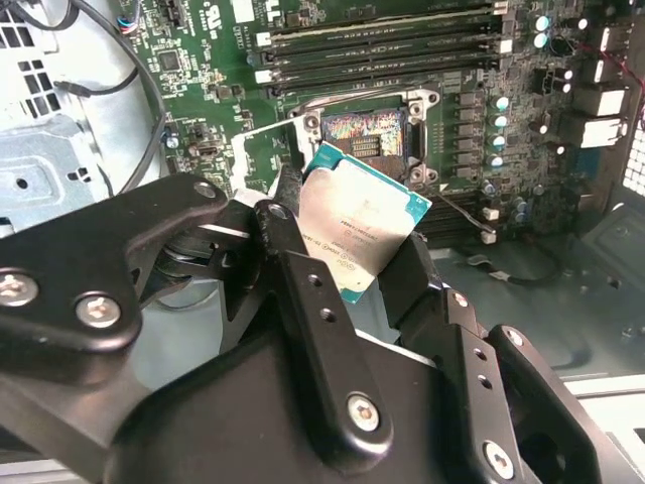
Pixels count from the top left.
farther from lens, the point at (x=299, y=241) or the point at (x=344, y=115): The point at (x=344, y=115).
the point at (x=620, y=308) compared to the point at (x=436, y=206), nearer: The point at (x=620, y=308).
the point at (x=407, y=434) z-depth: 3 in.
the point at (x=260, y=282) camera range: 4 in.
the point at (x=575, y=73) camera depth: 10 in.
